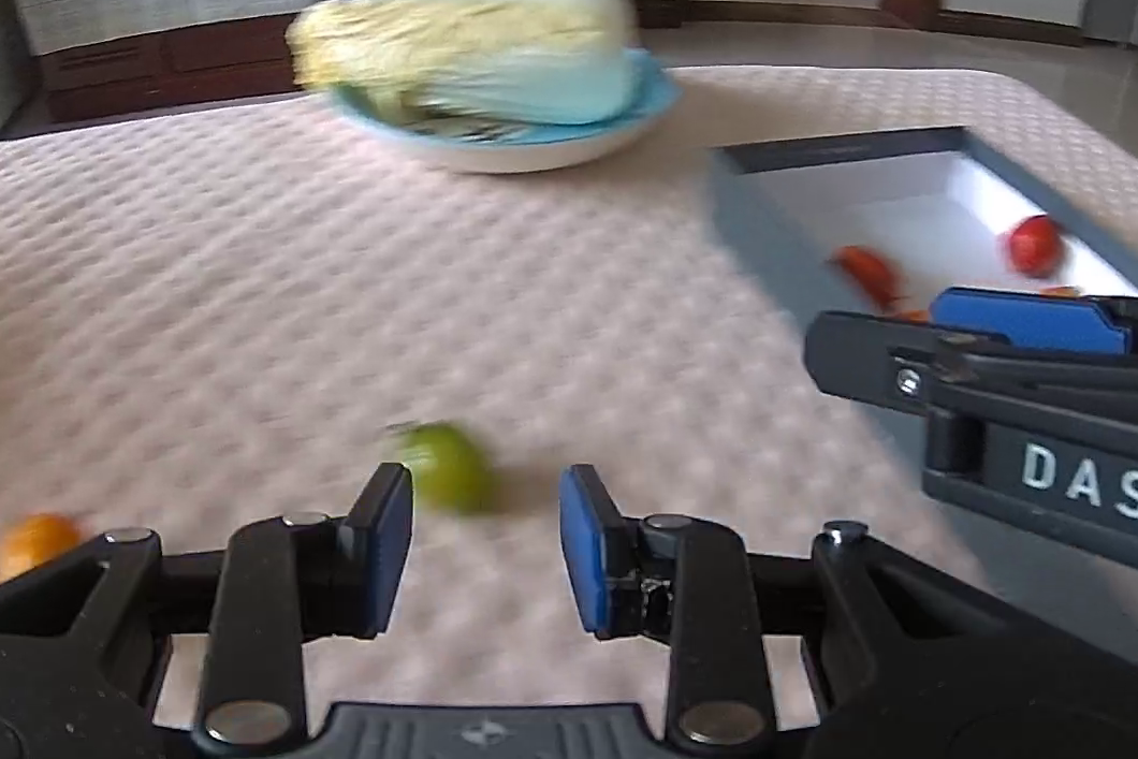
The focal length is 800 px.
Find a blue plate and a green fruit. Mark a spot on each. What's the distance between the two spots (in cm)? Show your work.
Blue plate: at (544, 150), depth ≈ 39.4 cm
Green fruit: at (450, 480), depth ≈ 23.0 cm
Offset across the image ≈ 13.2 cm
Depth offset = 39.4 - 23.0 = 16.4 cm
Distance = √(offset across the image² + depth offset²) = √(13.2² + 16.4²) = 21.1 cm
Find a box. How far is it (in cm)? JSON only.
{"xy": [834, 156], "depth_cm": 37.5}
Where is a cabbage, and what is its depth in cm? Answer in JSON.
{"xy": [469, 70], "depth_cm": 42.8}
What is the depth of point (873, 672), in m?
0.062
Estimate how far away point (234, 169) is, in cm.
43.6
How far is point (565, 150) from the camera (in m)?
0.400
